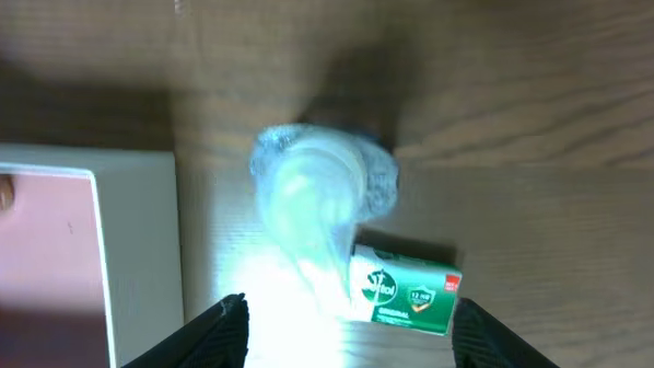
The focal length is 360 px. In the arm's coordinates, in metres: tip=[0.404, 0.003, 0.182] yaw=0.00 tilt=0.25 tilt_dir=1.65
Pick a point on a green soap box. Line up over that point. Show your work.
Green soap box: pixel (405, 290)
Where the gripper would land: (352, 196)
Error right in the picture ≈ 0.041 m
Error up in the picture ≈ -0.070 m
Picture right, in the arm's axes = (cos(yaw), sin(yaw)) = (cos(0.00), sin(0.00)) = (1.000, 0.000)
Picture up, in the arm's axes = (-sin(yaw), cos(yaw)) = (0.000, 1.000)
Move = error right × picture right + error up × picture up = 0.041 × (1.000, 0.000) + (-0.070) × (0.000, 1.000) = (0.041, -0.070) m
Target = tip + move = (0.404, 0.003) + (0.041, -0.070) = (0.445, -0.067) m
Length of the move = √(0.041² + (-0.070)²) = 0.081 m
Lined up before the move (within 0.02 m)? 0.081 ≥ 0.02, so no
